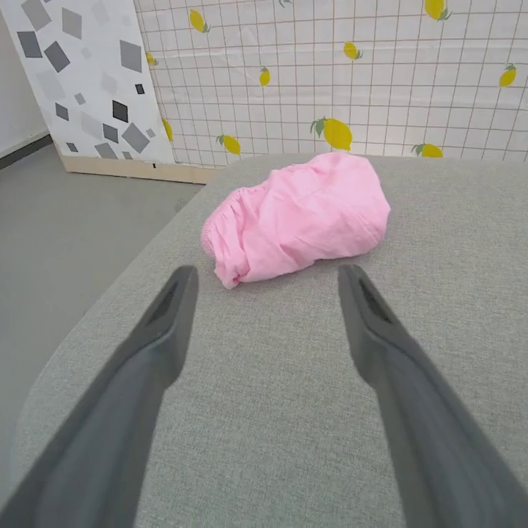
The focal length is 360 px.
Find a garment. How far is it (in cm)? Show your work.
Pixel: (299, 215)
Endpoints: (201, 241), (383, 193)
Span in pixels = sqrt((383 - 201)^2 + (241 - 193)^2) = 188 px
Actual span ≈ 16.2 cm
Depth = focal length * actual span / span in pixels = 360 * 16.2 / 188 = 31.0 cm
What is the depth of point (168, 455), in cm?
23.0
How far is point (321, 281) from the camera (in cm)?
31.8
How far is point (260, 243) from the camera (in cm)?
29.5
